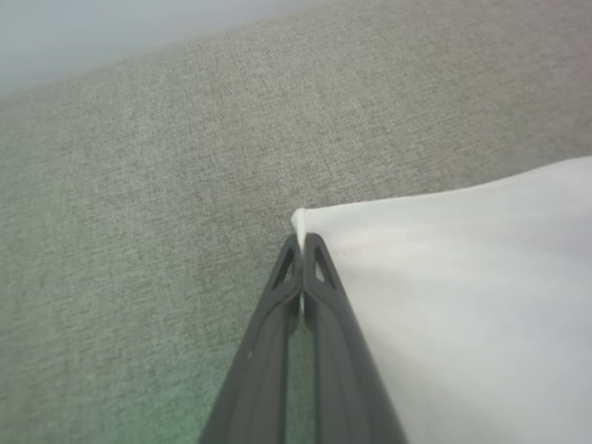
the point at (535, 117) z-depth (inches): 4.7
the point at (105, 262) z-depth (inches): 4.1
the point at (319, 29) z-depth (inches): 5.9
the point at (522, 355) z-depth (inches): 3.5
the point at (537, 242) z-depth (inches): 4.0
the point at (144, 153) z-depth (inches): 4.8
